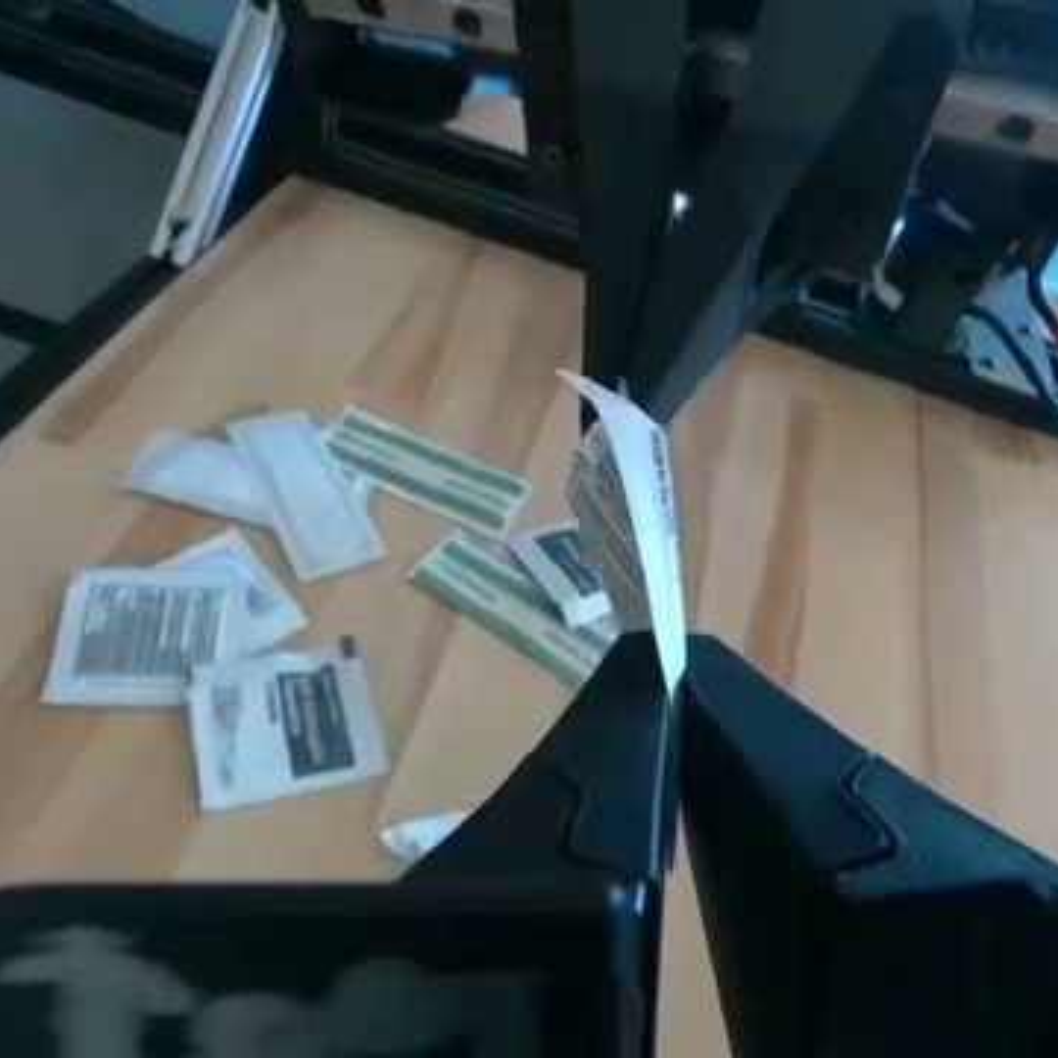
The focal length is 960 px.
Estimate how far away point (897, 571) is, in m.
0.432
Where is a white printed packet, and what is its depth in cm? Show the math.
Position in the image: (148, 618)
Edges: (56, 635), (235, 641)
Size in the image = √((235 - 56)² + (641 - 635)²) = 179 px
Real size ≈ 5.5 cm
Depth = focal length × real size / size in the image = 960 × 5.5 / 179 = 29.5 cm
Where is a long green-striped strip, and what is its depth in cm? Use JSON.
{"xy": [357, 421], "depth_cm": 40.9}
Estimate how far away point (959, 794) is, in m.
0.357
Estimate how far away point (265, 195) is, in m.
0.510
